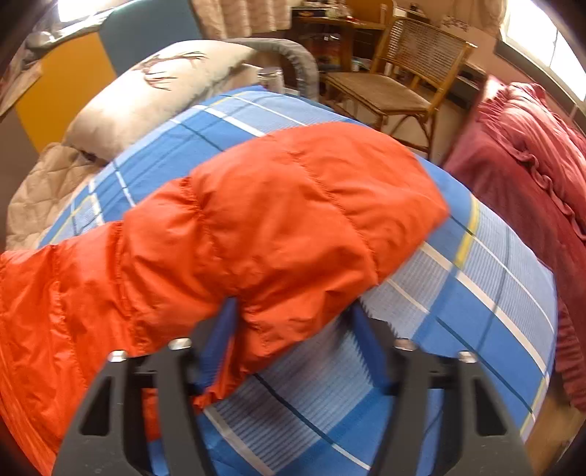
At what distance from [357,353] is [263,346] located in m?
0.050

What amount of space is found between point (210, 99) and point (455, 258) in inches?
11.66

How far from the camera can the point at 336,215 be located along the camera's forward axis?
0.107 m

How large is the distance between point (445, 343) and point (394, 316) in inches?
1.59

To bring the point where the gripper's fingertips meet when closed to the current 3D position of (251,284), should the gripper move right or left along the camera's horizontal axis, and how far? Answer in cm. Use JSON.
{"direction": "left", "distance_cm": 2.0}

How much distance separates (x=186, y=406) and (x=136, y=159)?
0.224 metres

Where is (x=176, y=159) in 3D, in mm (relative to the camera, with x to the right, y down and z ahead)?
(-103, -75, 171)

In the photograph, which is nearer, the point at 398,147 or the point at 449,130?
the point at 398,147

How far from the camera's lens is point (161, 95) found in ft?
1.085

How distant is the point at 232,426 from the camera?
88 mm

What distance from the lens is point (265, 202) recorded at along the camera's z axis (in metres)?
0.107

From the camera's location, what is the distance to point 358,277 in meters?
0.101

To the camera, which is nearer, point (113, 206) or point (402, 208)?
point (402, 208)

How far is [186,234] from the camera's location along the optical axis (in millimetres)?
103

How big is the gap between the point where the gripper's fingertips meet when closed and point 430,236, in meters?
0.103

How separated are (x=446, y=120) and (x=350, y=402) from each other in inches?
65.65

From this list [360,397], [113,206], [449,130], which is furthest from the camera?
[449,130]

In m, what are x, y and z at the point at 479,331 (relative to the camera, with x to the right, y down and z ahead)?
(0.124, 0.057, 0.104)

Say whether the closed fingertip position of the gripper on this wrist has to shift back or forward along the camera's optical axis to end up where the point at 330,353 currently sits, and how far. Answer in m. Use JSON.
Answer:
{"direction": "back", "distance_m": 0.023}

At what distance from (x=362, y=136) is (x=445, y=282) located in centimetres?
11.1

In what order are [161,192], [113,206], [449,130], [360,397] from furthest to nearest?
[449,130], [113,206], [161,192], [360,397]

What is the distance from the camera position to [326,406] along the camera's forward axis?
3.67 inches

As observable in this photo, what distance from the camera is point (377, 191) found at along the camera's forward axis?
115 millimetres

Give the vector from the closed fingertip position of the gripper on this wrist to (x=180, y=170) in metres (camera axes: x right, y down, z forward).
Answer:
(-0.095, -0.098, 0.035)

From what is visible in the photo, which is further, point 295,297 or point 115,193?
point 115,193

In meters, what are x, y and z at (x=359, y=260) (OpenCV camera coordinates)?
(0.030, 0.007, 0.101)

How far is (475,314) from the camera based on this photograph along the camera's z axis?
0.110 m
